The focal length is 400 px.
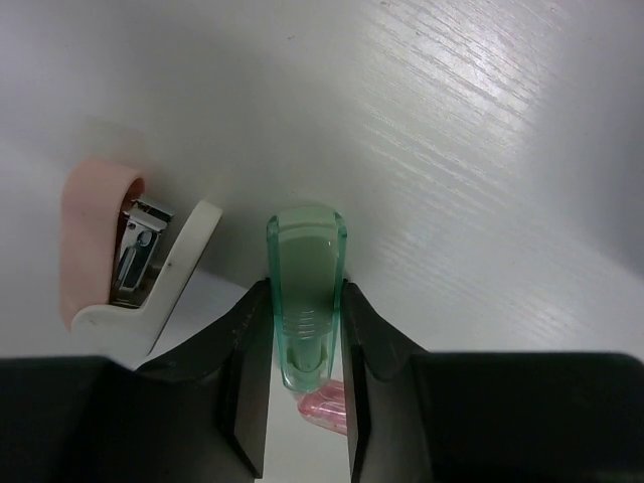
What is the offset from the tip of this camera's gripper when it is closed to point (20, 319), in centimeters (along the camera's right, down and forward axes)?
(-11.4, 1.2, 0.5)

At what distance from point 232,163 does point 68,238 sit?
0.052 meters

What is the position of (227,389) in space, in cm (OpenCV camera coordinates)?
(-1.8, 2.7, 7.1)

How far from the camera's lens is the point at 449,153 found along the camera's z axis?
0.121 metres

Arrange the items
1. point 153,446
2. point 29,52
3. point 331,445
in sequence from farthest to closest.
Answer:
point 331,445 → point 29,52 → point 153,446

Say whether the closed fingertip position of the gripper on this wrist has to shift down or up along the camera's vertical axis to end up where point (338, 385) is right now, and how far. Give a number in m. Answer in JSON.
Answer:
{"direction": "down", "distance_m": 0.044}

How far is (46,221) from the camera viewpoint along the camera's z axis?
0.433 ft

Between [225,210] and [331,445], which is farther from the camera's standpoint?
[331,445]

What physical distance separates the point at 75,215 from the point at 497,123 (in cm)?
12.5

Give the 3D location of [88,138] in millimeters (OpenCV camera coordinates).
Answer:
(-72, -31, 118)

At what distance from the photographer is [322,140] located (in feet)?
0.390

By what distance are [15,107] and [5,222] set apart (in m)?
0.042

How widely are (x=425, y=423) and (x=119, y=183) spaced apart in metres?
0.106

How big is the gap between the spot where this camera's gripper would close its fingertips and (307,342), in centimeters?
2.0

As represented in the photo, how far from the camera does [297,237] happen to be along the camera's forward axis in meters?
0.127

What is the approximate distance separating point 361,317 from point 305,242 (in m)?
0.036

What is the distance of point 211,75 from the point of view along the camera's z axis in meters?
0.109

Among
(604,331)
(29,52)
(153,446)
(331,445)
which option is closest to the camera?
(153,446)

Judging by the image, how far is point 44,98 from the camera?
0.367 ft

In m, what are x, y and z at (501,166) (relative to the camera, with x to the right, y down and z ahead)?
(0.055, -0.024, 0.124)

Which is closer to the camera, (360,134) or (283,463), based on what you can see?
(360,134)

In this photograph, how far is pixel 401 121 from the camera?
11.6 cm

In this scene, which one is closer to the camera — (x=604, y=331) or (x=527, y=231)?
(x=527, y=231)

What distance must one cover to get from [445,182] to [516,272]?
1.88 inches

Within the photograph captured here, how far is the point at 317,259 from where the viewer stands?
132mm

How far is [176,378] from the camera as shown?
0.062 m

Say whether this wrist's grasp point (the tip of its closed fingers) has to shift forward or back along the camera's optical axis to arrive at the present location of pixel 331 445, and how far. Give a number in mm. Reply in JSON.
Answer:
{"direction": "forward", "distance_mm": 50}
